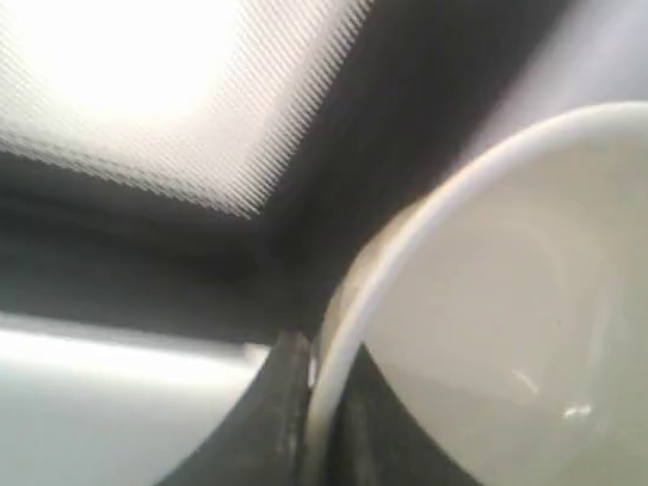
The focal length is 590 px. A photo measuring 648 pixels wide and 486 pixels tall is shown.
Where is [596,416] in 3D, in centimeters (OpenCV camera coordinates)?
(7.5, 4.7, 16.5)

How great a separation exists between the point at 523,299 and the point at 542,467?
4.8 cm

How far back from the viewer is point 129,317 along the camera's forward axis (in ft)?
0.789

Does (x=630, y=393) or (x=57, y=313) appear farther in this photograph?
(x=57, y=313)

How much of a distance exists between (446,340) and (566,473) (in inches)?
2.11

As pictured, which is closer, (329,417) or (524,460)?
(329,417)

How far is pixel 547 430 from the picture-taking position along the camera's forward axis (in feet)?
0.547

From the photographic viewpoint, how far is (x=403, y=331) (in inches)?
5.59

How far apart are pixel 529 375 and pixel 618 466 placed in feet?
0.104

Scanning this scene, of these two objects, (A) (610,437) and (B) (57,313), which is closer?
(A) (610,437)

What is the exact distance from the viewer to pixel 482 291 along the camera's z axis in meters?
0.149

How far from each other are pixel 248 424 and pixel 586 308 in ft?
0.373

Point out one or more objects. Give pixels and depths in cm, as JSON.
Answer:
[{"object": "small round cream bowl", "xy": [513, 345], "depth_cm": 16.0}]

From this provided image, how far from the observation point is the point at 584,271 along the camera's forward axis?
0.515ft

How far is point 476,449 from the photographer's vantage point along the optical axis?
16.0 cm

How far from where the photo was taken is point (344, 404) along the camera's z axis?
9.1cm

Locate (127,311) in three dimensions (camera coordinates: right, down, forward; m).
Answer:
(-0.080, 0.028, 0.240)

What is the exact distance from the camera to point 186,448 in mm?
231
